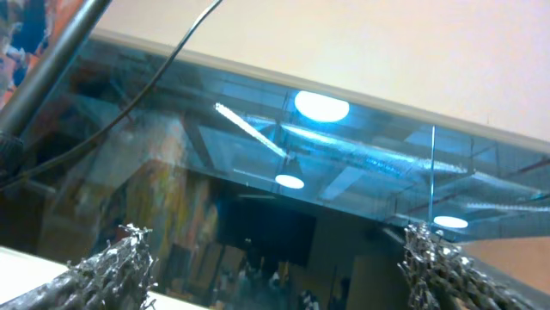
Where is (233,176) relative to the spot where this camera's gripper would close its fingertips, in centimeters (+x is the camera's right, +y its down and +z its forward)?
(-17.3, 6.8, 114.3)

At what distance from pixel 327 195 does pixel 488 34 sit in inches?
39.03

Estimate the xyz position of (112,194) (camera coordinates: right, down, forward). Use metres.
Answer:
(-0.675, 0.170, 1.169)

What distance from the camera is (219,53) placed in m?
1.276

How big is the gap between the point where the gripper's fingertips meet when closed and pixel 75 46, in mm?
264

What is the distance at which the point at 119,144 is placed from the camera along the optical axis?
1.267 metres

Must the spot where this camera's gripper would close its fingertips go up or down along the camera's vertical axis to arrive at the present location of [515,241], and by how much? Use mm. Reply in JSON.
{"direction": "down", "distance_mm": 179}

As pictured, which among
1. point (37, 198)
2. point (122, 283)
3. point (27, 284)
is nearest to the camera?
point (122, 283)

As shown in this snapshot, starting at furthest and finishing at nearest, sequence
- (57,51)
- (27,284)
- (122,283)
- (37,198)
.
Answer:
(37,198) > (27,284) > (57,51) > (122,283)

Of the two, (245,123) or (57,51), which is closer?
(57,51)

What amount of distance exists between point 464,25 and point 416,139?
0.538m

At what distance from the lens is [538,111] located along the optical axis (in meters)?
1.174

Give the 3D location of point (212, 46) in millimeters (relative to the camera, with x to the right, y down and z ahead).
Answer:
(-275, -495, 1281)

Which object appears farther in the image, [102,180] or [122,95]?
[122,95]

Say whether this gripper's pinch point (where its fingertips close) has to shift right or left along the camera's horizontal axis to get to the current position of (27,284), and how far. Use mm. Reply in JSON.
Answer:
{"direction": "left", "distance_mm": 770}

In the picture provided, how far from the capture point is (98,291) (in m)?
0.069

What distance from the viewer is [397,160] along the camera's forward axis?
1294mm

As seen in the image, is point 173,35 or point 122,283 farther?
point 173,35

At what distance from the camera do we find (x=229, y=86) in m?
1.316

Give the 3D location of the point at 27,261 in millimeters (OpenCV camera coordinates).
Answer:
(-802, 353, 907)

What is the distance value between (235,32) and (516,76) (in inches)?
49.07

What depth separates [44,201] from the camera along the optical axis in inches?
44.28

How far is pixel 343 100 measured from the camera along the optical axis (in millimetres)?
1232

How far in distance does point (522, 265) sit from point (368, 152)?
72.4 centimetres

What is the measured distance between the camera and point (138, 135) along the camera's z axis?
4.244ft

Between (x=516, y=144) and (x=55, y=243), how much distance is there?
6.341 ft

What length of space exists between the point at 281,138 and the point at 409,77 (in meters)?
0.625
